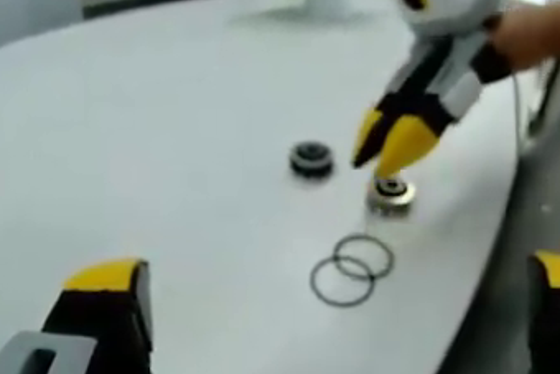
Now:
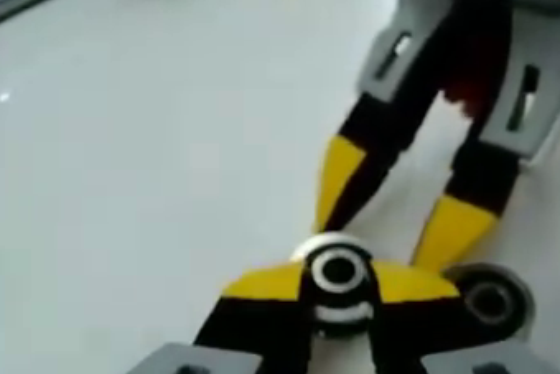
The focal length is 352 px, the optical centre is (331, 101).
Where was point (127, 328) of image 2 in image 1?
[234, 173]
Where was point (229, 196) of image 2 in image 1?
[297, 137]
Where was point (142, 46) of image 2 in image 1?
[255, 59]
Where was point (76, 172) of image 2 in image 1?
[213, 114]
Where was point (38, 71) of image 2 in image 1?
[176, 57]
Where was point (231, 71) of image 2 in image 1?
[311, 85]
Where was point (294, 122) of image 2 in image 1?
[339, 115]
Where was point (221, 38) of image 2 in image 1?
[308, 65]
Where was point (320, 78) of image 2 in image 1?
[362, 98]
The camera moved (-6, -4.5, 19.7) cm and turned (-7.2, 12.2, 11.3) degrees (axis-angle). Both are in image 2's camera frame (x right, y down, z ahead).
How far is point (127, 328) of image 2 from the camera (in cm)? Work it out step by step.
Match in image 1: (234, 173)
Lens distortion: too large to triangulate
Estimated depth ≈ 10.9 cm
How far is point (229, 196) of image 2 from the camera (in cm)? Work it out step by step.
Match in image 1: (297, 137)
Lens distortion: too large to triangulate
Estimated depth ≈ 18.2 cm
